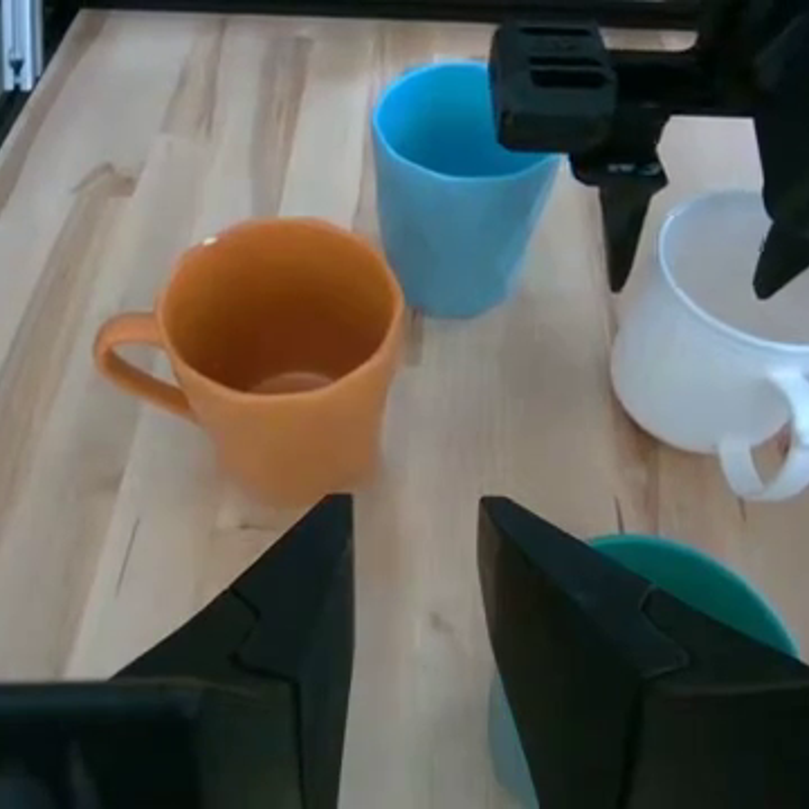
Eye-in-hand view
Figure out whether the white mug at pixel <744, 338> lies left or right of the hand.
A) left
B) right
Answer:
B)
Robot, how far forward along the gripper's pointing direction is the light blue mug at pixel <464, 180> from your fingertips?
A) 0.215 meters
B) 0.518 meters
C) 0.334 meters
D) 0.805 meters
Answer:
A)
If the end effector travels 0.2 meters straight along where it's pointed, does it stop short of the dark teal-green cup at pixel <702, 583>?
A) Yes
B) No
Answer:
B)
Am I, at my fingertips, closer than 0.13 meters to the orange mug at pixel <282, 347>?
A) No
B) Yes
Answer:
A)
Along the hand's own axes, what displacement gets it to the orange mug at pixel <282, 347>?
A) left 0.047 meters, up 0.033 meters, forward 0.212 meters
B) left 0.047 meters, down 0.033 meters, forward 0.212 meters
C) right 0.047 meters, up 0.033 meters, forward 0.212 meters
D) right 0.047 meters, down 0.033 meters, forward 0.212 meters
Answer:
B)
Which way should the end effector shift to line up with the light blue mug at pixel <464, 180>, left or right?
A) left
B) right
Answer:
B)
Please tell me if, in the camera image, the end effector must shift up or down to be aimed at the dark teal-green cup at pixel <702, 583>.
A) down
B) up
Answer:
A)
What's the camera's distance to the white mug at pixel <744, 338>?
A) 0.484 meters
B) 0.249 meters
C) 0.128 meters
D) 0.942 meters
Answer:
B)
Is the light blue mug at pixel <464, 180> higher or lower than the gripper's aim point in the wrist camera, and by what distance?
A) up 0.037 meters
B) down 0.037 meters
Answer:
A)
